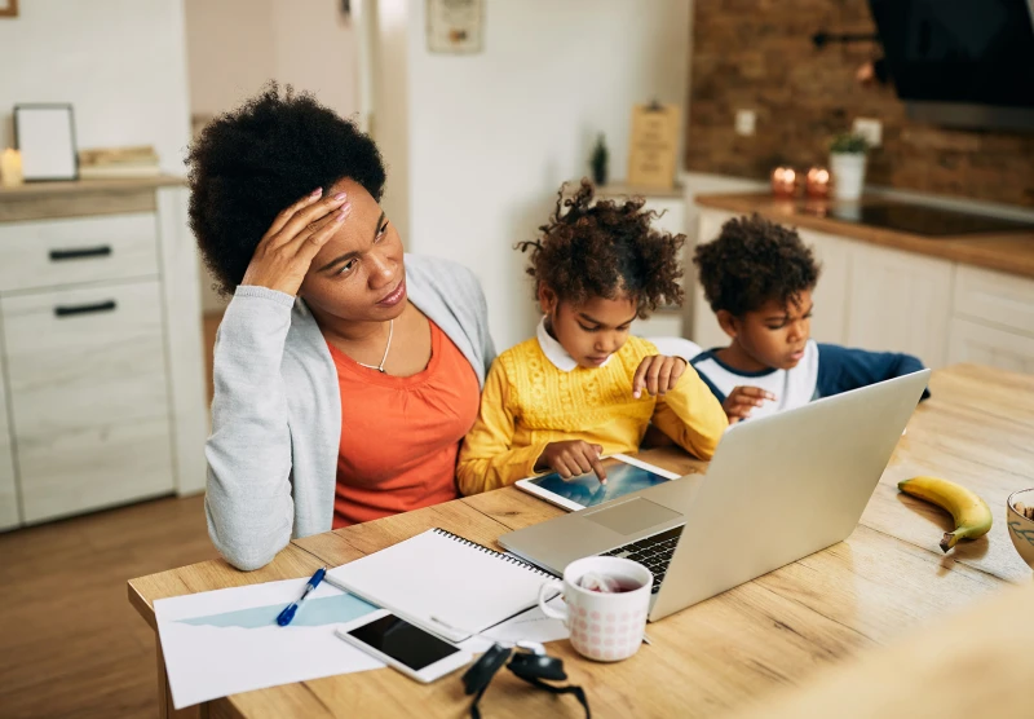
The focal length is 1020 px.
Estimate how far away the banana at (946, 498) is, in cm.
138.5
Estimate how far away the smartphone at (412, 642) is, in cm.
104.7
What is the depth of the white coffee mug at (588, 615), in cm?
101.1
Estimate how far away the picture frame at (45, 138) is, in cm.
311.1
